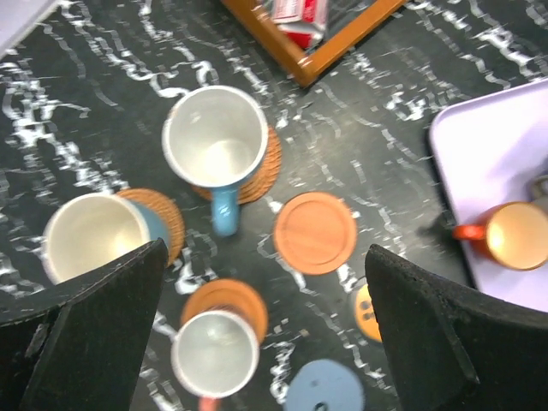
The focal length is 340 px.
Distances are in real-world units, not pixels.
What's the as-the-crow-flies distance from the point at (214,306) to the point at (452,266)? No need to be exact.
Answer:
26 cm.
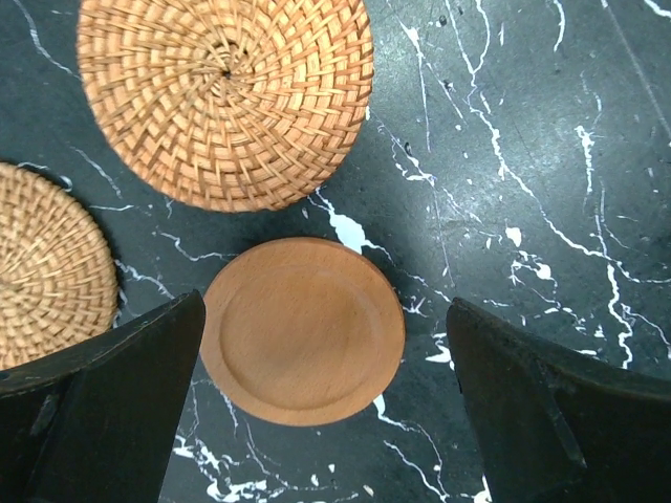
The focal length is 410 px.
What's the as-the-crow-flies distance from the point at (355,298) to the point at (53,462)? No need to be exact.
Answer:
12 cm.
